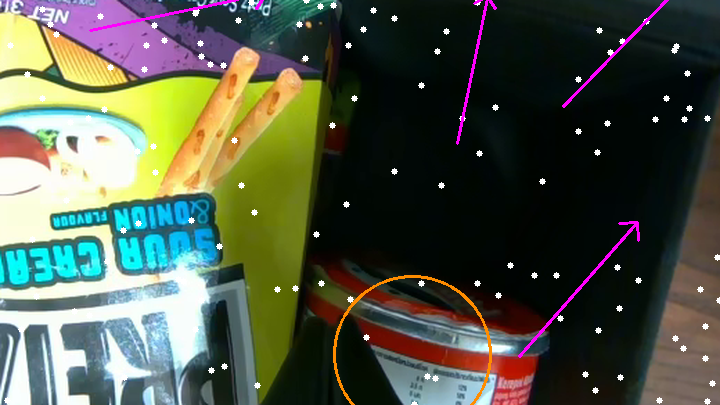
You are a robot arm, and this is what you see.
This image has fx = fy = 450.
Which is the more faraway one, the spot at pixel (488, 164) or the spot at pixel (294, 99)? The spot at pixel (488, 164).
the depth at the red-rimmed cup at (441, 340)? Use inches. 4.0 inches.
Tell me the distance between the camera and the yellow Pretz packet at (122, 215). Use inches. 3.9 inches.
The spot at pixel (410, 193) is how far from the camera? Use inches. 6.6 inches.
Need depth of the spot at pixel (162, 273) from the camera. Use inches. 3.9 inches.
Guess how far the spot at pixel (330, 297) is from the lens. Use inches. 4.2 inches.
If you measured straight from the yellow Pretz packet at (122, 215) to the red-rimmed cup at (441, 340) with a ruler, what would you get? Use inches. 3.0 inches.
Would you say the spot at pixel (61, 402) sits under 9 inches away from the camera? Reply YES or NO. YES.
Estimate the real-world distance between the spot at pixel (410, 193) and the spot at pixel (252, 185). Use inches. 3.1 inches.
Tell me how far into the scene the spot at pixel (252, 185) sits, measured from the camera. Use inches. 4.0 inches.
